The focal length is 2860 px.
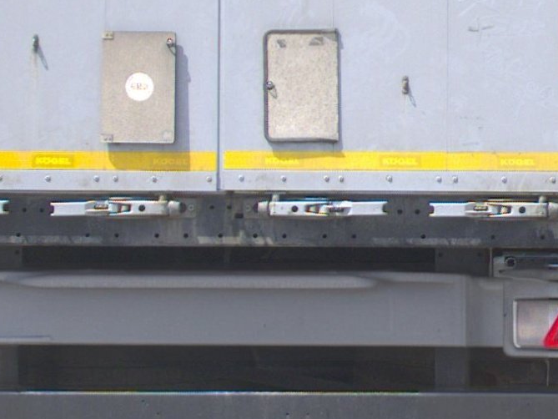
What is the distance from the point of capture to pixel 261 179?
773cm

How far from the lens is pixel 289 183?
778cm

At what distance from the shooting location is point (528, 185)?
25.3 ft

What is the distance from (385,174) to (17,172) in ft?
3.27

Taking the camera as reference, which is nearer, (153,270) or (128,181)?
(128,181)

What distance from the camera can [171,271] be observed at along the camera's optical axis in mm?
10348

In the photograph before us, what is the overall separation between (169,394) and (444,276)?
8.95 feet

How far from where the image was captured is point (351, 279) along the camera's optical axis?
13.3m

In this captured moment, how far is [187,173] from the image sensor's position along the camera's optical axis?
7.78 m

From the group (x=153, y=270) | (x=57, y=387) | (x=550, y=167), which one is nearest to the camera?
(x=550, y=167)

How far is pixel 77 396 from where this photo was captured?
8879 millimetres

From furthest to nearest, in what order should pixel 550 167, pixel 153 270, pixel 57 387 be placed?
pixel 153 270 → pixel 57 387 → pixel 550 167

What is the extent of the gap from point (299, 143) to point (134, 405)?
1.22 m

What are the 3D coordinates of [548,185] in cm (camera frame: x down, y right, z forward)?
(-6, 73, 772)

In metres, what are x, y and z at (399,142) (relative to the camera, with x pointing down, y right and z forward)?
(-0.18, 0.34, 7.95)

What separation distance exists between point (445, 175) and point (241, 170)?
55cm

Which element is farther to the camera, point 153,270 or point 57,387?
point 153,270

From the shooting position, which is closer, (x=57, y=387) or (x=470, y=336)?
(x=470, y=336)

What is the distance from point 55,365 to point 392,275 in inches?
188

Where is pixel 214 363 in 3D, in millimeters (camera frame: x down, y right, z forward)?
(476, -199, 8957)

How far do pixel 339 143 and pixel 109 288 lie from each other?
5.62ft

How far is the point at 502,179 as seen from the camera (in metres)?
7.66

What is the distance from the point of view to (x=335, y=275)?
1333 centimetres
